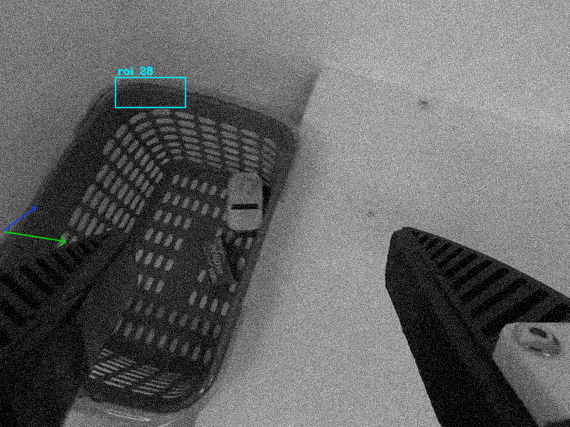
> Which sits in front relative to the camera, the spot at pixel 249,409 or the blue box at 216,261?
The spot at pixel 249,409
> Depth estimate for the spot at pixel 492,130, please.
527 millimetres
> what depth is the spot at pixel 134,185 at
542 millimetres
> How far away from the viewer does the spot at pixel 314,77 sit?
578 millimetres
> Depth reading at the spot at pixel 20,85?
459 millimetres
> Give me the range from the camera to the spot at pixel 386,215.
464 millimetres
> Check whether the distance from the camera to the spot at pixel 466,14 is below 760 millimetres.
Yes
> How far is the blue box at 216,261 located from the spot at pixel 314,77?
342 millimetres
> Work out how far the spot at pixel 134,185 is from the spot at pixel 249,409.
363 millimetres
